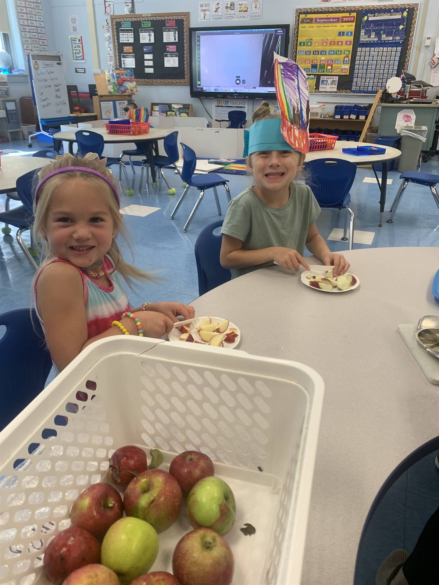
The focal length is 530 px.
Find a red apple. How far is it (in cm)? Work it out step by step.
Position in the image: (154, 498)
Opposite edges: (136, 476), (173, 523)
Span in pixels = √((173 − 136)² + (523 − 476)²) = 60 px
Physical span ≈ 7.7 cm
Distance = focal length × physical span ÷ span in pixels = 530 × 7.7 ÷ 60 = 68.0 cm
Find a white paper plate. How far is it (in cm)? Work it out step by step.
Position in the image: (197, 333)
Opposite edges: (172, 329), (240, 333)
Span in pixels = √((240 − 172)² + (333 − 329)²) = 68 px
Physical span ≈ 13.3 cm
Distance = focal length × physical span ÷ span in pixels = 530 × 13.3 ÷ 68 = 103.7 cm
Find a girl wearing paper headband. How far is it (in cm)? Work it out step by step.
Position in the image: (276, 189)
Opposite edges: (271, 264), (287, 61)
Span in pixels = √((287 − 271)² + (264 − 61)²) = 204 px
Physical span ≈ 56.5 cm
Distance = focal length × physical span ÷ span in pixels = 530 × 56.5 ÷ 204 = 146.8 cm
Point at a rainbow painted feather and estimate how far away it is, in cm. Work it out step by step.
Position in the image: (292, 102)
Opposite edges: (283, 57), (304, 154)
Span in pixels = √((304 − 283)² + (154 − 57)²) = 99 px
Physical span ≈ 25.3 cm
Distance = focal length × physical span ÷ span in pixels = 530 × 25.3 ÷ 99 = 135.4 cm
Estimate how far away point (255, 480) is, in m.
0.76
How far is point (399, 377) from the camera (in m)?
0.93
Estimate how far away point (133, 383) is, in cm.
76.8
